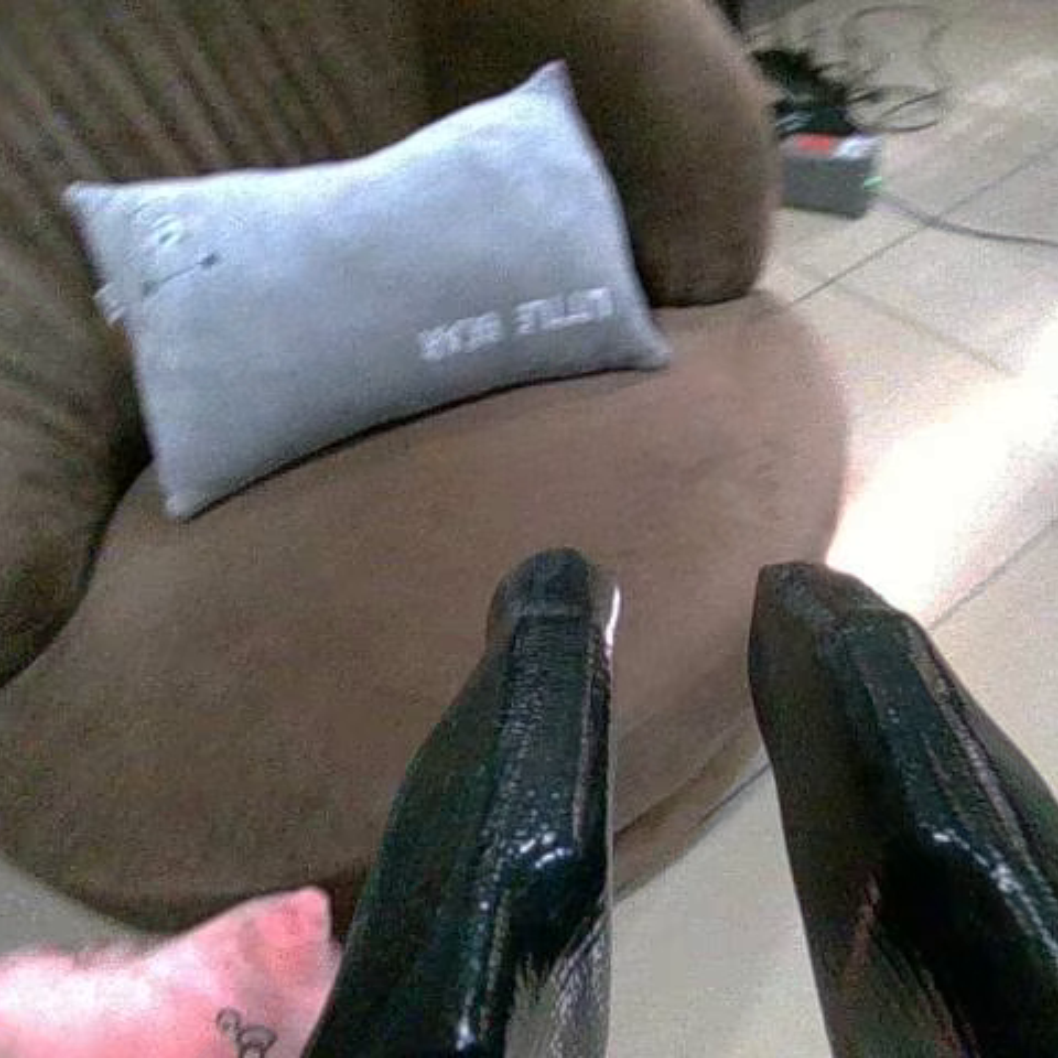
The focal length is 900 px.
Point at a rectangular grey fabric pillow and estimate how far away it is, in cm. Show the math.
Position in the image: (364, 276)
Edge pixels: (131, 352), (616, 197)
Apparent size = √((616 - 131)² + (352 - 197)²) = 509 px
Actual size ≈ 37.6 cm
Distance = focal length · actual size / apparent size = 900 · 37.6 / 509 = 66.5 cm
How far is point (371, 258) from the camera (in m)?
0.640
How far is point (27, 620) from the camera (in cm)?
61.9
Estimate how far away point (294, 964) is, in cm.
48.5
